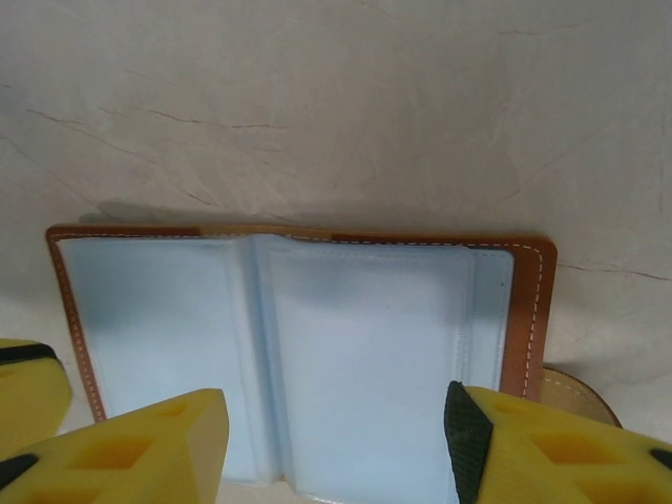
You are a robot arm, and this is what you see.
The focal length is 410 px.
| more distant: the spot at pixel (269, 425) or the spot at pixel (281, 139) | the spot at pixel (269, 425) |
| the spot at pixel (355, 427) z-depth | 13.1 cm |
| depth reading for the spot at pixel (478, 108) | 10.0 cm |
